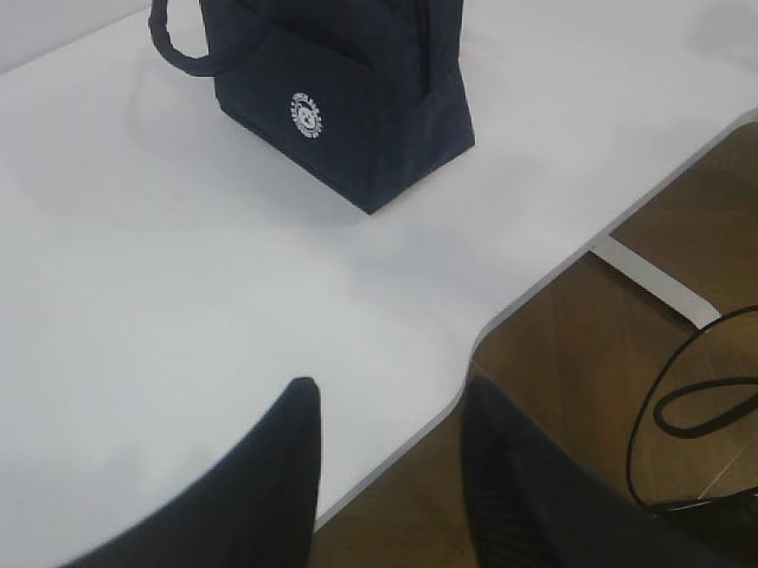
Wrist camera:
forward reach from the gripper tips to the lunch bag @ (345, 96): 12.3 in
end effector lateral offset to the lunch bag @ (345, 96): 1.1 in left
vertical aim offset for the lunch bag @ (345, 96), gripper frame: 1.6 in up
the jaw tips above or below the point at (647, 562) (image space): above
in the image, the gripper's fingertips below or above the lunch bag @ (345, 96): below
